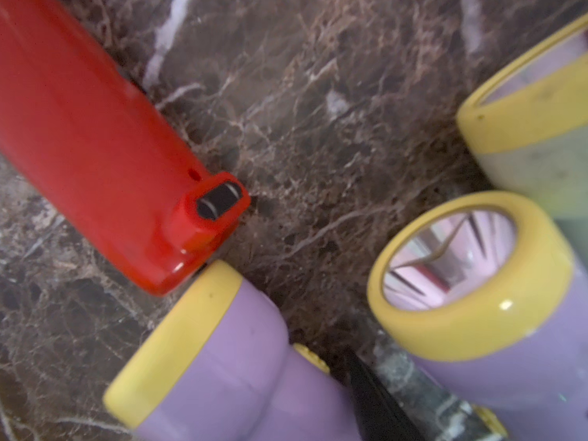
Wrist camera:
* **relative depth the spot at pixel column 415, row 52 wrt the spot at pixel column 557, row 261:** 28 mm
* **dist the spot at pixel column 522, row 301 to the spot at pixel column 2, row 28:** 131 mm
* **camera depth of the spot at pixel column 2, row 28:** 61 mm
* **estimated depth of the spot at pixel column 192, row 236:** 66 mm
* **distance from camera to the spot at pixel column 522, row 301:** 57 mm
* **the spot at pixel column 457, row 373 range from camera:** 66 mm
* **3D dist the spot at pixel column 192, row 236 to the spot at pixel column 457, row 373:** 73 mm
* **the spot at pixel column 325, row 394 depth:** 77 mm
